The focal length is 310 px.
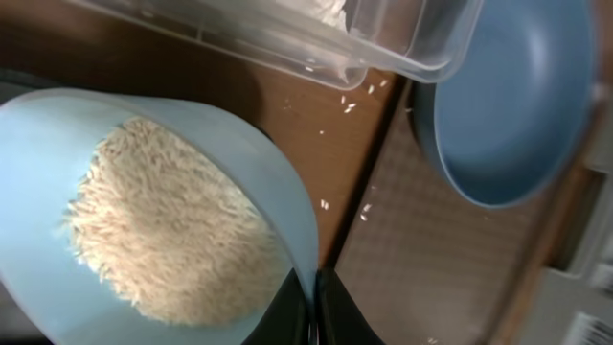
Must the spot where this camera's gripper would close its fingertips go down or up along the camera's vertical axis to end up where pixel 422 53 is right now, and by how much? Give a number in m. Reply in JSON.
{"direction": "up", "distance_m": 0.095}

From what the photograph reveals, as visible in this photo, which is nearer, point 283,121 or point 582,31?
point 283,121

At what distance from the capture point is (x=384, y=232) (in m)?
0.301

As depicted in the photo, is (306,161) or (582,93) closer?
(306,161)

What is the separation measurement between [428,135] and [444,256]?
0.174 metres

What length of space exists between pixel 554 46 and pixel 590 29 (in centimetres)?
2.6

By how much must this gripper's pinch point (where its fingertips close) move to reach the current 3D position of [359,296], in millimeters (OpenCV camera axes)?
(52, 90, 214)

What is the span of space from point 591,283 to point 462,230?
0.693ft

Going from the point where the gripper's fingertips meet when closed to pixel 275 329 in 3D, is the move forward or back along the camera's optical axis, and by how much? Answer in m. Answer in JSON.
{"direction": "back", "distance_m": 0.037}

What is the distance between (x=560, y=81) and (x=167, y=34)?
14.00 inches

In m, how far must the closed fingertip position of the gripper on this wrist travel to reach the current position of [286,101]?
0.161

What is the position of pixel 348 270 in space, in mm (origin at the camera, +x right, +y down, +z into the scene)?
(37, 93, 294)

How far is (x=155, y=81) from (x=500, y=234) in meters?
0.405

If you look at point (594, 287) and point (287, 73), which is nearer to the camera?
point (287, 73)

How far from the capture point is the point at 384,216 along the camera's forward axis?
29.6 centimetres

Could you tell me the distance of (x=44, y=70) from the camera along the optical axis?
0.169m

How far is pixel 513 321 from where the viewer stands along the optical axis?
1.480 feet

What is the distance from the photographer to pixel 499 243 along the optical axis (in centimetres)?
38.7

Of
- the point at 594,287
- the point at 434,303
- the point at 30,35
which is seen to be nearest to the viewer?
the point at 30,35

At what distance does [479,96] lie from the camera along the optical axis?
0.996 feet

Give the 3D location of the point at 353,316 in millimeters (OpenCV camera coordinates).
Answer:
(9, 29, 63)

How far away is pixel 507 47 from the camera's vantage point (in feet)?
0.982

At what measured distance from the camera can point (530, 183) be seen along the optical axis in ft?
1.008

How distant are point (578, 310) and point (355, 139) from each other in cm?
40.1

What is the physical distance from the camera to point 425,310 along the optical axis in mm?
359

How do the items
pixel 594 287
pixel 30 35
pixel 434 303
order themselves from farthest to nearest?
pixel 594 287, pixel 434 303, pixel 30 35

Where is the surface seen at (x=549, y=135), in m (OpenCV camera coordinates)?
(0.247, -0.038, 0.316)
